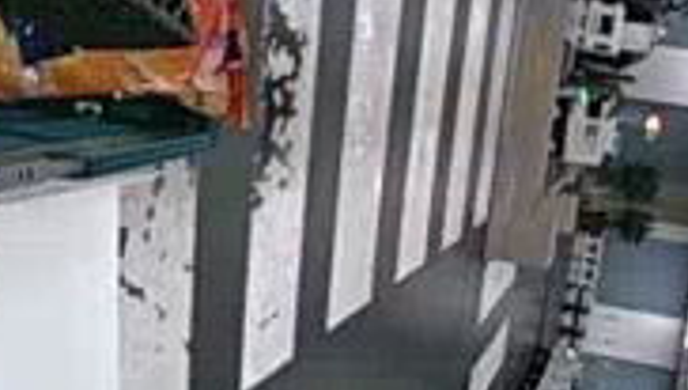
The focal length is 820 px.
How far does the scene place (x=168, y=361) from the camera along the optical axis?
231.8 centimetres

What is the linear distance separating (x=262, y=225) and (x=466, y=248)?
133.99 inches

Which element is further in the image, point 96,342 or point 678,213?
point 678,213

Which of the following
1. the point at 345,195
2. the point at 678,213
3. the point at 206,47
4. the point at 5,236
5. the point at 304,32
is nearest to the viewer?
the point at 206,47

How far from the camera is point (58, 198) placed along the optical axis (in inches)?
25.44

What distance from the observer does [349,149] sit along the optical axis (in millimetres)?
3374

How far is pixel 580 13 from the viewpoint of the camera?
862.0 centimetres

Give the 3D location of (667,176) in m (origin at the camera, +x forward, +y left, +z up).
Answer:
(13.878, -5.702, 0.377)

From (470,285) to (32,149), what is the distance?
6.002 meters

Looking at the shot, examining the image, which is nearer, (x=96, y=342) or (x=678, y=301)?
(x=96, y=342)

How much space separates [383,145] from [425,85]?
2.026 ft

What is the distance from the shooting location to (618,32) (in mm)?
8809

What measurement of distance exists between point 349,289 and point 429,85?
1.292m

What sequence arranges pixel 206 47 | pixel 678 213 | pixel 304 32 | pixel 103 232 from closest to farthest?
pixel 206 47
pixel 103 232
pixel 304 32
pixel 678 213

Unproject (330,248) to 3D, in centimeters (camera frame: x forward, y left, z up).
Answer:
(334.7, 3.9, -21.5)

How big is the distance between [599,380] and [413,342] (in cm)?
1079.5

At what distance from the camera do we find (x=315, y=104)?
9.822 feet

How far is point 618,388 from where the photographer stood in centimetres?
1428.0

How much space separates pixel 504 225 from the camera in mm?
6717

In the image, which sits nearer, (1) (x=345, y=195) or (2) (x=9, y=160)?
(2) (x=9, y=160)

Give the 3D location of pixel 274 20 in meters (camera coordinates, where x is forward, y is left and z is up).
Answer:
(2.626, 0.192, 0.518)

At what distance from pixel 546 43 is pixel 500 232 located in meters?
1.716

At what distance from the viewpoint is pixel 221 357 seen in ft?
8.498
